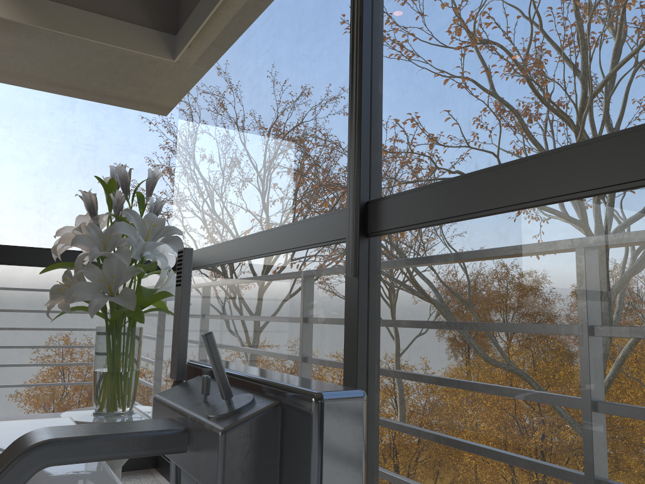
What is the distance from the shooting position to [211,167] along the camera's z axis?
4.51 metres

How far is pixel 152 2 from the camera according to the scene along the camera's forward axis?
3.11 meters

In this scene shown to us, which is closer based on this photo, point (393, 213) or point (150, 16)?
point (393, 213)

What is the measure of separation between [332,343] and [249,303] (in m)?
0.87

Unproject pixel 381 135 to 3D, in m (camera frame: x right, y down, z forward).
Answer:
(0.51, -0.87, 4.82)

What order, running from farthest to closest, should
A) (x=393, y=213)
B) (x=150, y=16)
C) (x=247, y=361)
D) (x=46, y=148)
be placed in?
1. (x=247, y=361)
2. (x=46, y=148)
3. (x=150, y=16)
4. (x=393, y=213)

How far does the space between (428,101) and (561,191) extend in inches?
85.2

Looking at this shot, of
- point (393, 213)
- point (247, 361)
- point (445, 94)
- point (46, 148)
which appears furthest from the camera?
point (247, 361)

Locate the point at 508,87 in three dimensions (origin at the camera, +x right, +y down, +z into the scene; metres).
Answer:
(0.91, -0.73, 2.72)

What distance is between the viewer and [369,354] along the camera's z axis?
4.27 m

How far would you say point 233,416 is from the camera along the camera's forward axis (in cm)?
57

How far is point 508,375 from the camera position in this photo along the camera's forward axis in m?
33.3

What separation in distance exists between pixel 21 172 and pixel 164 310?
389 centimetres

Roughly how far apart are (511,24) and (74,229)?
7.42 feet

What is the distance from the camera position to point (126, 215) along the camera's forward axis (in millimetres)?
1672

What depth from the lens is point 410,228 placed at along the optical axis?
127 cm

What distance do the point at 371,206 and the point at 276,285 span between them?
89.4 inches

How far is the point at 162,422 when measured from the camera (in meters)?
0.64

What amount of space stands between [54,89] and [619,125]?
11893 mm

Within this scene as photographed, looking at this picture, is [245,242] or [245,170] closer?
[245,242]

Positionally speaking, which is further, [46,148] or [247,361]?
[247,361]

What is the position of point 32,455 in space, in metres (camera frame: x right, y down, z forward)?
(-0.28, 0.21, 0.53)

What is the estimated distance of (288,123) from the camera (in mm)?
3757
